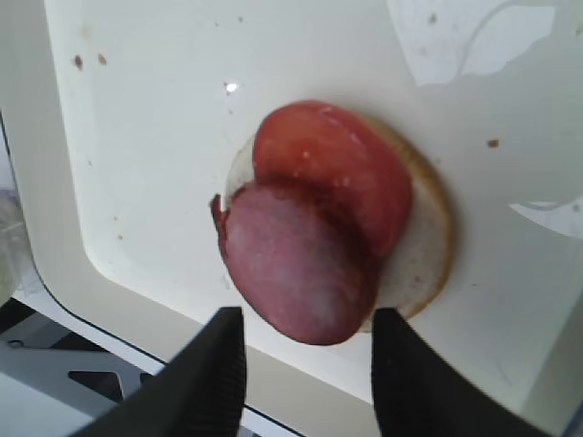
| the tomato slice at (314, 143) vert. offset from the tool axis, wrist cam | up: 4 centimeters |
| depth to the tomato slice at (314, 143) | 14 centimeters |
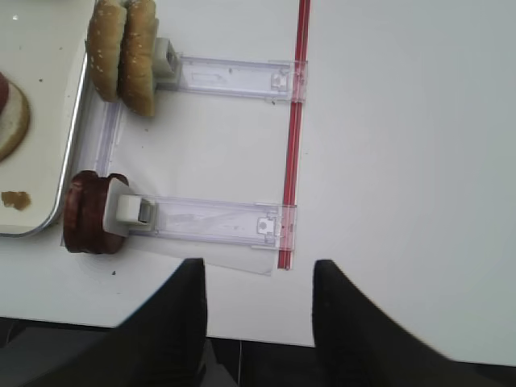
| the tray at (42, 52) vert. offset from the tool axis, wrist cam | up: 5 centimeters |
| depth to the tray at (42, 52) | 36 centimeters |
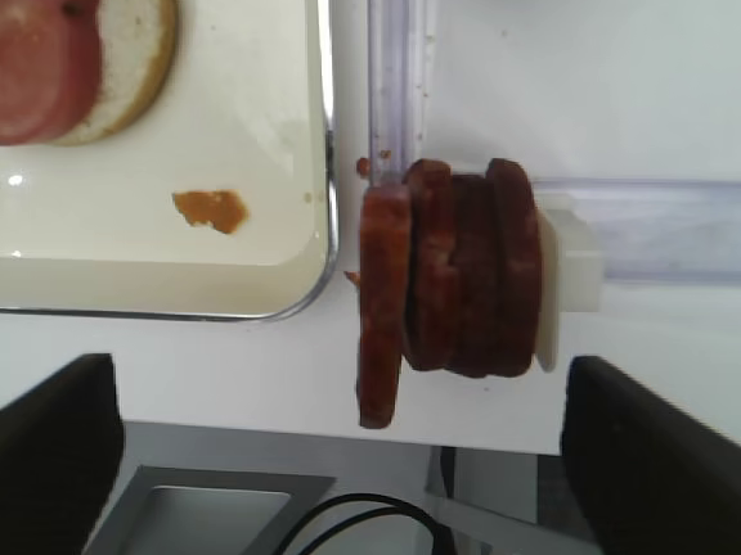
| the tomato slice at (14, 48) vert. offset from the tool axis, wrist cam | up: 6 centimeters |
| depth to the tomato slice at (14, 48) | 19 centimeters |
